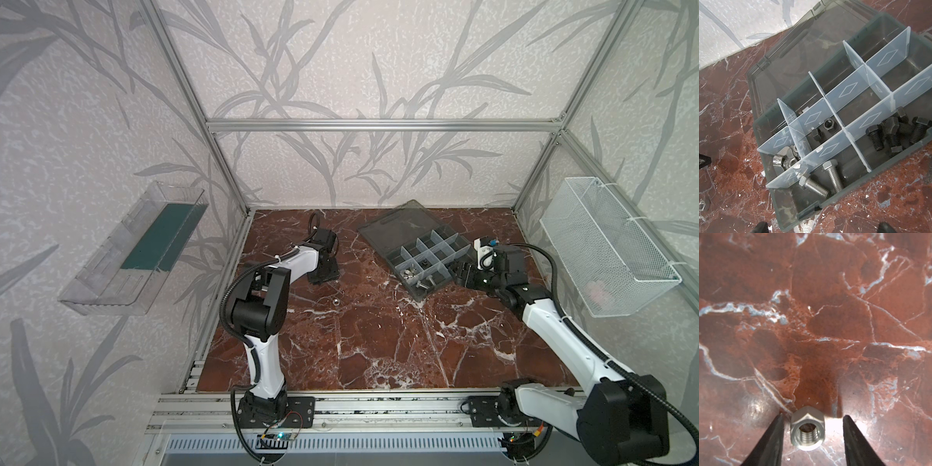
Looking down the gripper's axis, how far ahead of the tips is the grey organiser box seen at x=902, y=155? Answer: ~9.3 cm
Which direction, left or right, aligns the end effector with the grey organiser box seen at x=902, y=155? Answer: right
